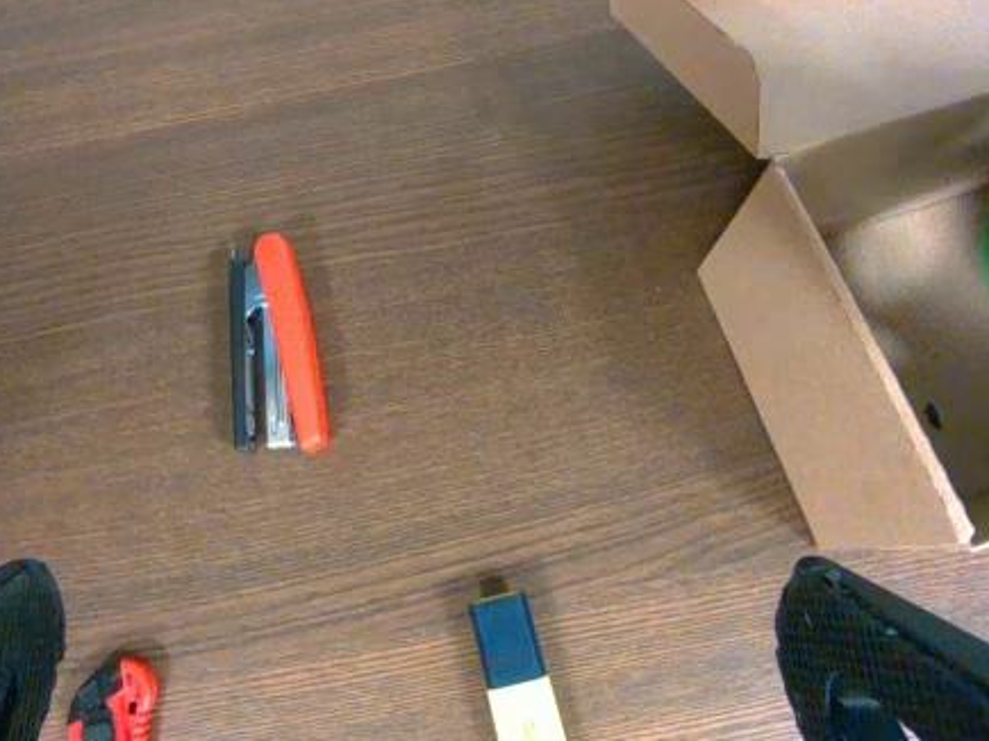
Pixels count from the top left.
What's the left-right and up-down distance between where the gripper is pointing and the box located at x=519, y=660? -> right by 37mm, down by 175mm
Please report the left/right offset of the red stapler located at x=280, y=344 from the gripper. -> left by 67mm
How far does the arm still need to advance before the fingertips are even with the red stapler located at x=280, y=344? -> 231mm
How far does the hand need to go straight ahead to be even with the box located at x=519, y=660? -> 136mm
